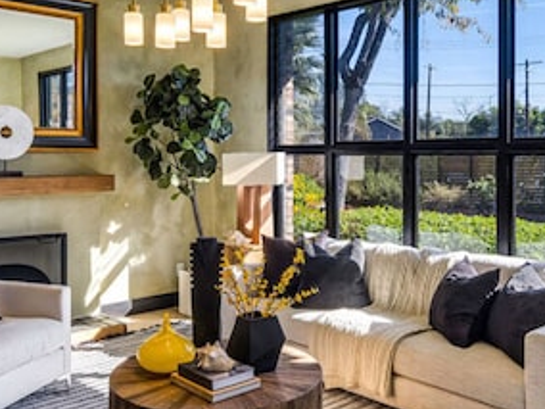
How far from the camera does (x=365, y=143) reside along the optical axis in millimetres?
4925

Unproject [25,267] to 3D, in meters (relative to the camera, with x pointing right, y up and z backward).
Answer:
(-1.95, -0.49, -5.35)

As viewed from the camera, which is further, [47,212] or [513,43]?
[47,212]

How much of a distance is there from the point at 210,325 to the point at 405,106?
2099mm

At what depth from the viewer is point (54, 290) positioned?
3983 mm

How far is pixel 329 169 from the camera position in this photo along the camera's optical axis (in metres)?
5.24

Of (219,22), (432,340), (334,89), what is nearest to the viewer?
(219,22)

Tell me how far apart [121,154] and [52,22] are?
125 centimetres

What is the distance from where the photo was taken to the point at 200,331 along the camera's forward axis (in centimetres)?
368

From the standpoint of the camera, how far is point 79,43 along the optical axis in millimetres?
5537

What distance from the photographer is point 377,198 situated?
491cm

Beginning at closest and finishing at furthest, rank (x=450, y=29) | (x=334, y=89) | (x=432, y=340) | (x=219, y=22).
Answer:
(x=219, y=22), (x=432, y=340), (x=450, y=29), (x=334, y=89)

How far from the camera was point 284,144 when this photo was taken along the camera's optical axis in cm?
562

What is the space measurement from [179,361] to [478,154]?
2.34m

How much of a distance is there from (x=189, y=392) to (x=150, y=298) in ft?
11.2

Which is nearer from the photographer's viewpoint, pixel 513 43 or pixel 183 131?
pixel 513 43

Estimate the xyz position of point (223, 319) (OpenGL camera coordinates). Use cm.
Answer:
(-34, -80, -469)

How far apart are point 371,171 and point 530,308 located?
198 centimetres

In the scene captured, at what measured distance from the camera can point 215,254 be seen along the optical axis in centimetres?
374

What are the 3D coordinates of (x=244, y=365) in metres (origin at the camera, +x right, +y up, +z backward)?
(-0.12, -0.69, -2.92)

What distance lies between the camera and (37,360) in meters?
3.74

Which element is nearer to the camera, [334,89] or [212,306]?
[212,306]

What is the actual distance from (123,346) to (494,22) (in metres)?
3.41
